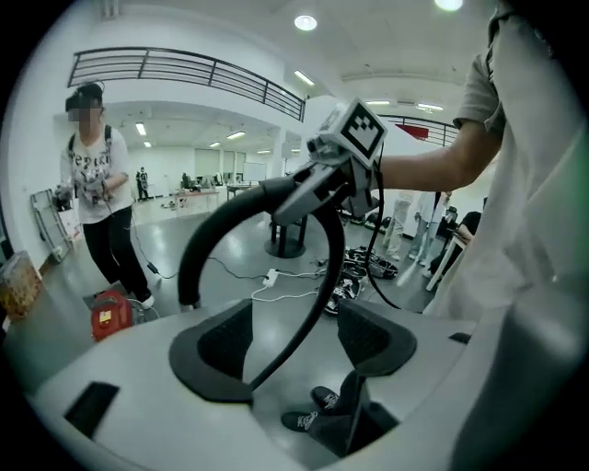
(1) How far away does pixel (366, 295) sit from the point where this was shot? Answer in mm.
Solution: 1242 mm
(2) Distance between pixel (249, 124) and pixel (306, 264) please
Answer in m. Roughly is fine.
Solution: 4.32 m
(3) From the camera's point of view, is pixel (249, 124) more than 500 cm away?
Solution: no
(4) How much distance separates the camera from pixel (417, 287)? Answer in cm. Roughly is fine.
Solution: 136 cm
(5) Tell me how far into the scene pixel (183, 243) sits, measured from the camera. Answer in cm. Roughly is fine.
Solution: 173 cm
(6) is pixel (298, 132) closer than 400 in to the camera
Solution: yes
